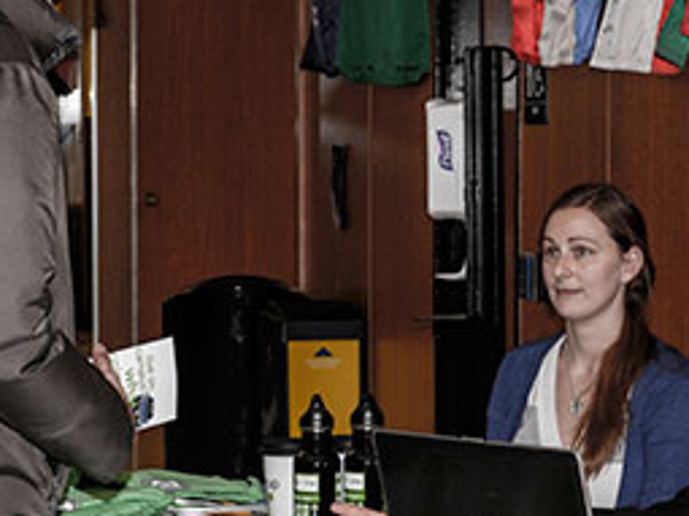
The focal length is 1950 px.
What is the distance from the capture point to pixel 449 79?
6.38 m

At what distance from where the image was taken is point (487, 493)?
2320mm

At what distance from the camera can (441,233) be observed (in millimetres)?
5510

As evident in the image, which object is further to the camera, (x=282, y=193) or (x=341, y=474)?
(x=282, y=193)

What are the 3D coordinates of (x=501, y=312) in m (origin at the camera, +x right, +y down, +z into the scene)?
(0.43, 0.15, 5.40)

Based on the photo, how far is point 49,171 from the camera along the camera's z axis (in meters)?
2.08

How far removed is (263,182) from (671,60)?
490 centimetres

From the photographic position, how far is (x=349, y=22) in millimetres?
7051

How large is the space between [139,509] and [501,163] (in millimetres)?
2451

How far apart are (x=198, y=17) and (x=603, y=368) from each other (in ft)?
18.8

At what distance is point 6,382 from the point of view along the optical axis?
2008 millimetres

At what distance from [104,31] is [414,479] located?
22.5 ft

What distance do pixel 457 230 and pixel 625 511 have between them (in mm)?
2540

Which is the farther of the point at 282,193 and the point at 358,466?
the point at 282,193

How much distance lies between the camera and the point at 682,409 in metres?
3.44

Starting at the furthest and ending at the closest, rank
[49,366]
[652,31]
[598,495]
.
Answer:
[652,31] → [598,495] → [49,366]

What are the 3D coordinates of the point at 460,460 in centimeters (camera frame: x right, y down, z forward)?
(14, 24, 235)

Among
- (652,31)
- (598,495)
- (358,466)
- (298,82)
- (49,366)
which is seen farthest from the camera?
(298,82)

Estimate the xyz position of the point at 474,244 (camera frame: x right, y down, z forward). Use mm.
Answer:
(356, -37, 5362)

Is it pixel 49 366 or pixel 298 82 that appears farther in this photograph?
pixel 298 82

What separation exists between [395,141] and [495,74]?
1.91 m

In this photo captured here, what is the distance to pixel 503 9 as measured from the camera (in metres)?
5.95

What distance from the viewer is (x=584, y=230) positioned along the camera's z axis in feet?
12.0
